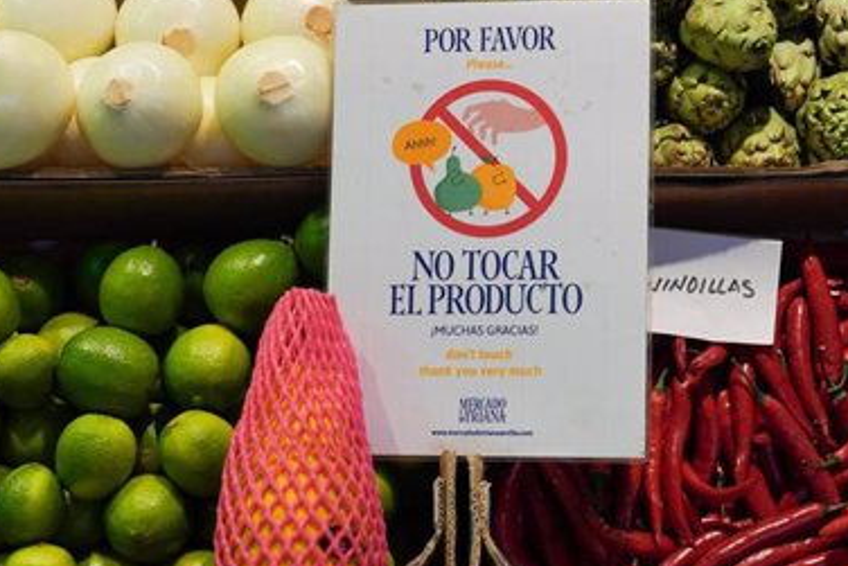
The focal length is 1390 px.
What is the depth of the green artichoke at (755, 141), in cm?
265.4
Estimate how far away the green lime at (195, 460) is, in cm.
226.6
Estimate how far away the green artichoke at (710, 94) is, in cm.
263.5
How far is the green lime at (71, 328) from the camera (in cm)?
246.9
